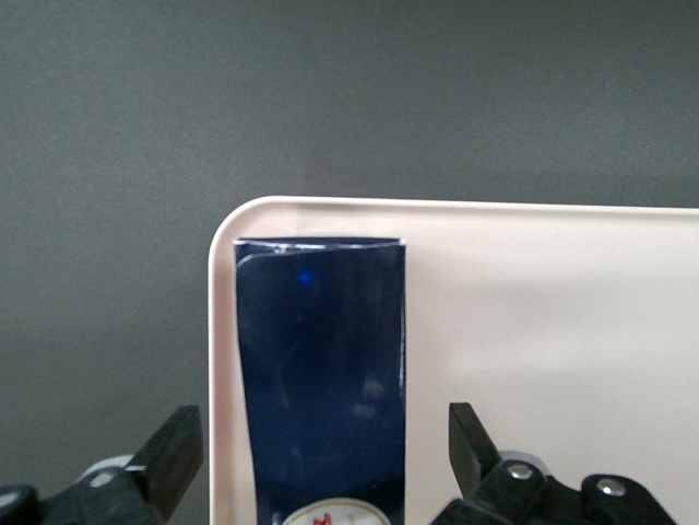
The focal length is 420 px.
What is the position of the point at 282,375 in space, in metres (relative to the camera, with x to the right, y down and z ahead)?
(-0.029, 0.044, 0.173)

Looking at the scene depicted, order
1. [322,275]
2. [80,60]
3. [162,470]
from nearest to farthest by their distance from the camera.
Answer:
[162,470]
[322,275]
[80,60]

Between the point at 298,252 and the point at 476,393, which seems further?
the point at 476,393

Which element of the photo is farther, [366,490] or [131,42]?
[131,42]

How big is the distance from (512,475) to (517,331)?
13.6cm

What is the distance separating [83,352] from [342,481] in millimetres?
149

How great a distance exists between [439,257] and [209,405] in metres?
0.140

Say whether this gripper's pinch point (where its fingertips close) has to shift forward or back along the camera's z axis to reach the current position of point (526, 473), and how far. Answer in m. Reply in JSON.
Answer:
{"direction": "back", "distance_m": 0.063}

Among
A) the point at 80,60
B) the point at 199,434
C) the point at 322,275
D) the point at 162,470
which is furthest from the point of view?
the point at 80,60

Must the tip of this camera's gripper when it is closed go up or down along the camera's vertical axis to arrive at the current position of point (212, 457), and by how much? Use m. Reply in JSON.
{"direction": "down", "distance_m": 0.043}

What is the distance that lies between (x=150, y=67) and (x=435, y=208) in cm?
16.3

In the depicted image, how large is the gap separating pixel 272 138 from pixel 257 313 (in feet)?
0.322

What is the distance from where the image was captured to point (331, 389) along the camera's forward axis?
0.574 ft

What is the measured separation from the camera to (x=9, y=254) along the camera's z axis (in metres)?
0.216

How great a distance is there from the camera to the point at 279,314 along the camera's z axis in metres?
0.170

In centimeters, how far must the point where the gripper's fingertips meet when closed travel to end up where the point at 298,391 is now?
1.4

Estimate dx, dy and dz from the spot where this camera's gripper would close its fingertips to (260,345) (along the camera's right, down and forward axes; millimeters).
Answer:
(-25, -21, 8)

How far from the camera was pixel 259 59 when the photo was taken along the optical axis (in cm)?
21.6

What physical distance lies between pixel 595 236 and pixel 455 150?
0.088 m

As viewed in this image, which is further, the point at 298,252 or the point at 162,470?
the point at 298,252

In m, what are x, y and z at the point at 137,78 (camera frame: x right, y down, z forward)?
(-0.110, -0.097, 0.214)

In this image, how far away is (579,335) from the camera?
228mm

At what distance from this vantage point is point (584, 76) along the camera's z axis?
0.223 metres

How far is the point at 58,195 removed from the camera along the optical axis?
21.6 cm

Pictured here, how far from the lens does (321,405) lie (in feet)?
0.574

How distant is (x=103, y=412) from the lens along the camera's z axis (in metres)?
0.221

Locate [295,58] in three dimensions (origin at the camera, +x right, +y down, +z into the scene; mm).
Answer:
(-29, -107, 216)
